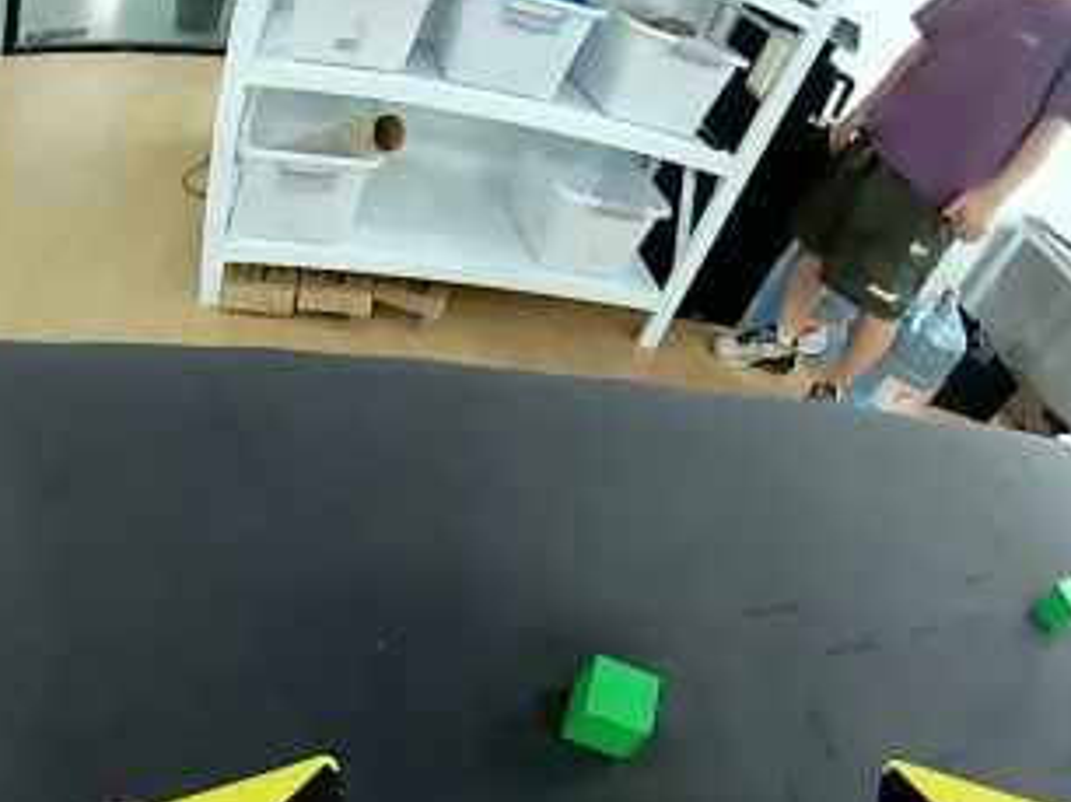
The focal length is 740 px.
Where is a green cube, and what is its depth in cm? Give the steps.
Pixel: (617, 698)
Edges: (599, 752), (628, 665)
Span in the image = √((628 - 599)² + (752 - 665)²) = 92 px
Real span ≈ 3.9 cm
Distance from the camera = focal length · real span / span in the image = 740 · 3.9 / 92 = 31.4 cm
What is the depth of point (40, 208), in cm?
133.0
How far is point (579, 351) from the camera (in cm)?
175.7
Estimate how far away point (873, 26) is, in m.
1.738
